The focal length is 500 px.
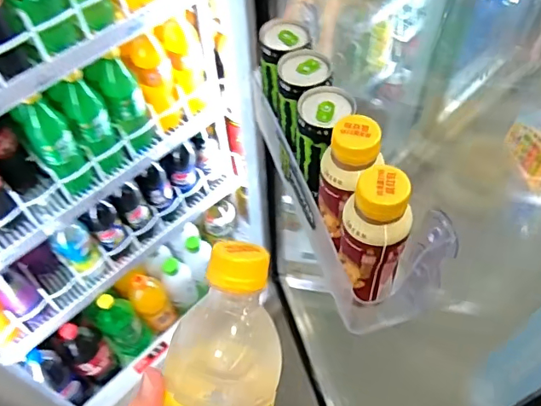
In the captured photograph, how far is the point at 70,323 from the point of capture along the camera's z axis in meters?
1.132

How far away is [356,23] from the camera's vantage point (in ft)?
4.245

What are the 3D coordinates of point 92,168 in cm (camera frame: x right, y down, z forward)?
(-33.8, -6.6, 95.2)

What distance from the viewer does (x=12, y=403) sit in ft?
3.471

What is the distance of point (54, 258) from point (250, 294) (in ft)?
3.339

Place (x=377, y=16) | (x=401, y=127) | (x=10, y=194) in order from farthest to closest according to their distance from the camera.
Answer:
1. (x=401, y=127)
2. (x=377, y=16)
3. (x=10, y=194)

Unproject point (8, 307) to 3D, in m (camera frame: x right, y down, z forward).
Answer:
(-0.530, 0.211, 1.012)

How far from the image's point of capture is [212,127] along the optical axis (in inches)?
46.10

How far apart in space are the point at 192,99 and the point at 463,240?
3.244 ft

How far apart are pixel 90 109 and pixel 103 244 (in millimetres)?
353

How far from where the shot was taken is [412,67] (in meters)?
1.671

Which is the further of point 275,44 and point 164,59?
point 164,59

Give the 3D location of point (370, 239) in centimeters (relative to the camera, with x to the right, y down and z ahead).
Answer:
(7.8, 2.8, 39.5)

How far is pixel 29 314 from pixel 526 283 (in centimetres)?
125.6

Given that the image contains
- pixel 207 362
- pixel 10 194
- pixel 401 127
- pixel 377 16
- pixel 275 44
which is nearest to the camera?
pixel 207 362

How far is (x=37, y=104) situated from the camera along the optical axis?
79.1cm

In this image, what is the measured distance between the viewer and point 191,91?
3.394 ft

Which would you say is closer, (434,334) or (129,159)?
(129,159)

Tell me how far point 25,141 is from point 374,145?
26.97 inches

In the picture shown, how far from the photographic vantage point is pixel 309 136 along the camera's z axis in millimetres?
470

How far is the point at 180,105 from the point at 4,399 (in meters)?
0.706

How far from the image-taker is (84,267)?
1.093m
